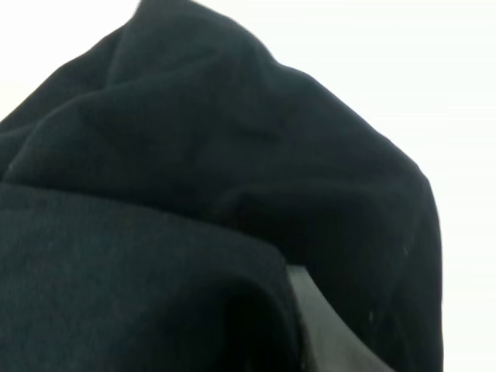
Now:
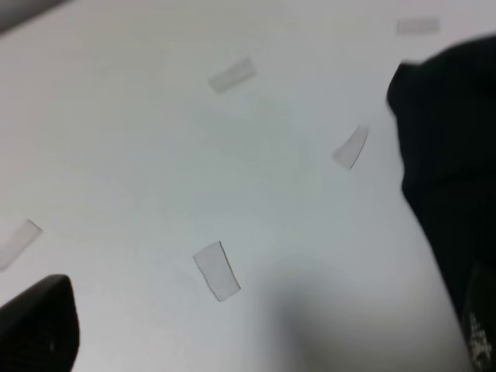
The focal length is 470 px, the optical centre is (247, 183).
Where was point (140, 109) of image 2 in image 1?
out of view
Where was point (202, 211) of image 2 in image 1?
out of view
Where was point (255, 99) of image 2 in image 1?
out of view
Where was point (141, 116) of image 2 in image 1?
out of view
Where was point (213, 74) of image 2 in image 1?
out of view
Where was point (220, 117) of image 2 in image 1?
out of view
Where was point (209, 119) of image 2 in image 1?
out of view
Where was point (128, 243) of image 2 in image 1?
out of view
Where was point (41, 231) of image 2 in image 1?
out of view
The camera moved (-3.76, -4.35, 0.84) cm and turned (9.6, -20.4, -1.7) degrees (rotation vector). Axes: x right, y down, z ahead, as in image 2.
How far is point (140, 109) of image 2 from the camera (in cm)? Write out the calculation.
Same point in image 1: out of view, so can't triangulate
Depth by eye ≈ 30.6 cm
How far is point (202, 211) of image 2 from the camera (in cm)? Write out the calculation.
Same point in image 1: out of view, so can't triangulate
Depth by eye ≈ 27.8 cm
